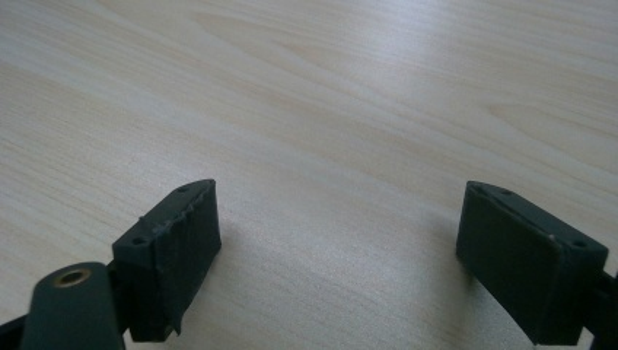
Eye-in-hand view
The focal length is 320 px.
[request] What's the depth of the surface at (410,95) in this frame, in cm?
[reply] 13.5
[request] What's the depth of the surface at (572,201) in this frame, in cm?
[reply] 11.2
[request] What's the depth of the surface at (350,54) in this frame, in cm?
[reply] 14.7
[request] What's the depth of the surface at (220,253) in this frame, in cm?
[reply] 10.1
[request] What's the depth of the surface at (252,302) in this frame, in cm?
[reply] 9.4
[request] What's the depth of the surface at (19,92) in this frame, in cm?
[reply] 13.3
